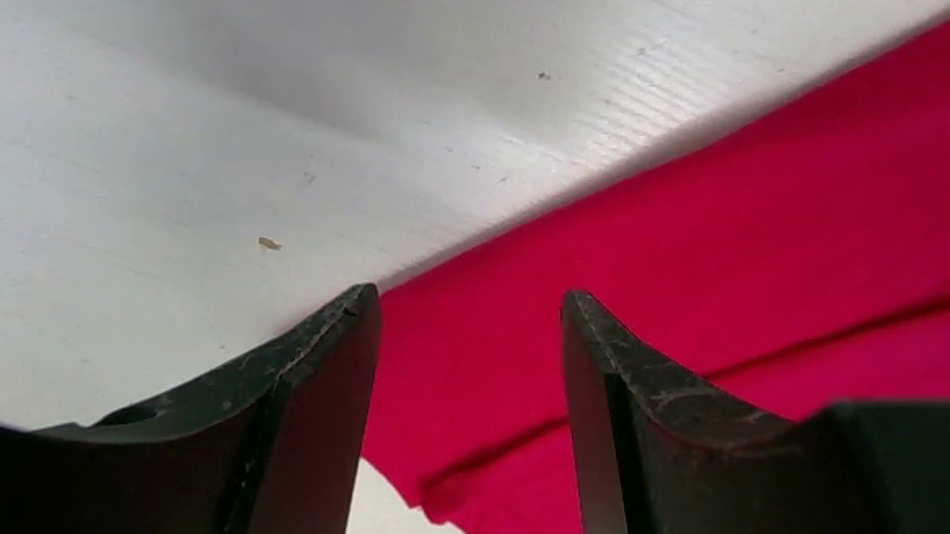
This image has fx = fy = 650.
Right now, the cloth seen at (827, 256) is 4.9 inches from the gripper tips.
